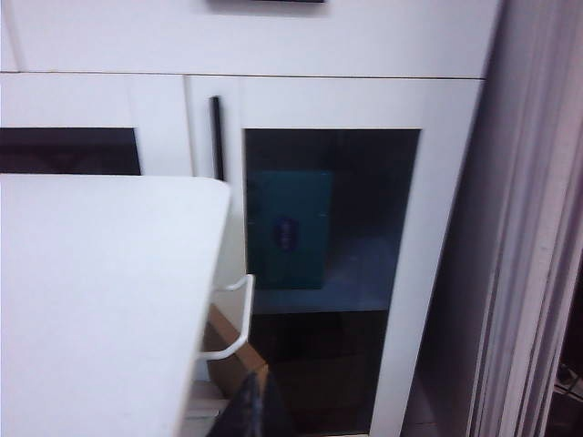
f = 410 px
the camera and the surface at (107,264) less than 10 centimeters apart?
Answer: No.
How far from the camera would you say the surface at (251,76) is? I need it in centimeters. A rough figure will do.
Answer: It's roughly 54 centimeters from the lens.
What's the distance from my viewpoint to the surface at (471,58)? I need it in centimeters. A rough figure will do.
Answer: That's 55 centimeters.
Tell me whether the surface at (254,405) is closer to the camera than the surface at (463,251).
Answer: Yes.
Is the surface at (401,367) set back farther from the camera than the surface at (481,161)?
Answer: Yes.
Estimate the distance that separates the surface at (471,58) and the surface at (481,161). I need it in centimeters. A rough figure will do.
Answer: They're about 14 centimeters apart.
